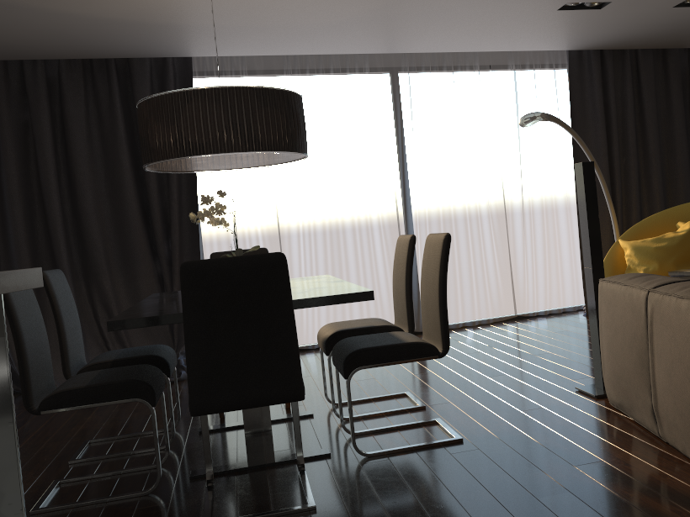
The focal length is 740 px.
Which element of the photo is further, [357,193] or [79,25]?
[357,193]

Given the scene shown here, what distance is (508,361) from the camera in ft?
16.8

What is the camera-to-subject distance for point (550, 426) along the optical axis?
11.3 feet

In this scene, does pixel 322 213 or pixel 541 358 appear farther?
pixel 322 213

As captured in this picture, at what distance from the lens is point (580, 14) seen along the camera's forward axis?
5460 mm

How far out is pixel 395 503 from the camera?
2.74m

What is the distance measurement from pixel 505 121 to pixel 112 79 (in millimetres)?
3534

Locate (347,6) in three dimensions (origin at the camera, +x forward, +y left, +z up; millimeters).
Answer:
(4870, -17, 1669)

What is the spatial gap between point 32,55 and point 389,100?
9.56ft

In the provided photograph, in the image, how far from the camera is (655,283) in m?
3.03

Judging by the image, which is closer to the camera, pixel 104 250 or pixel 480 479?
pixel 480 479

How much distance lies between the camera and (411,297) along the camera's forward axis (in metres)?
4.08

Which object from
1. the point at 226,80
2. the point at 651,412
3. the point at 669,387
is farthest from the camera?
the point at 226,80

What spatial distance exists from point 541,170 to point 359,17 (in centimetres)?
280

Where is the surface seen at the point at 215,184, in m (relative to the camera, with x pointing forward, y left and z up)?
(6.44, 1.09, 0.63)

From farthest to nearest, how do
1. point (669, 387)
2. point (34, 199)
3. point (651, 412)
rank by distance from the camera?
point (34, 199) > point (651, 412) > point (669, 387)

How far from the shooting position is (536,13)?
210 inches

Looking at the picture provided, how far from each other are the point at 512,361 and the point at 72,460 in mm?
2808

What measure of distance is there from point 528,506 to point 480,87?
5.10 meters

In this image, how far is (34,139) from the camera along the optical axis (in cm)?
587

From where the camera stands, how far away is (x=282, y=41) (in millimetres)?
5648

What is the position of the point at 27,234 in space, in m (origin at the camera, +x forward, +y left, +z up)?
(5.85, 2.38, 0.18)

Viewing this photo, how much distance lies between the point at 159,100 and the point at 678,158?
5.55 meters
